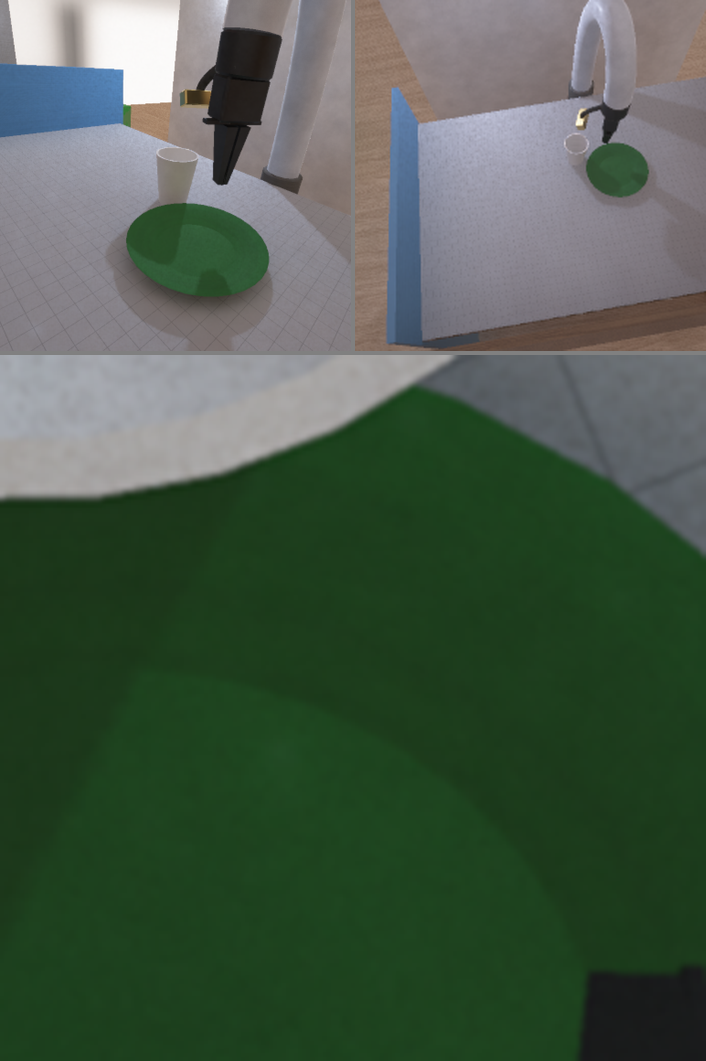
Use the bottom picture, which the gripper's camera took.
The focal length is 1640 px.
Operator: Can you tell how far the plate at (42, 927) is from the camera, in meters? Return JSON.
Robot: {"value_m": 0.198}
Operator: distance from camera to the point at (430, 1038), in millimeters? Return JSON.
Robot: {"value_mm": 200}
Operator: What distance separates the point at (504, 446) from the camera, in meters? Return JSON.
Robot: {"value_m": 0.155}
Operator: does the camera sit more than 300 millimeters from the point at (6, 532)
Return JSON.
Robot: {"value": false}
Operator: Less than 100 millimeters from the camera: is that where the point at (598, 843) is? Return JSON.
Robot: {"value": false}
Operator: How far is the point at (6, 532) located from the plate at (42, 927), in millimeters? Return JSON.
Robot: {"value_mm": 52}
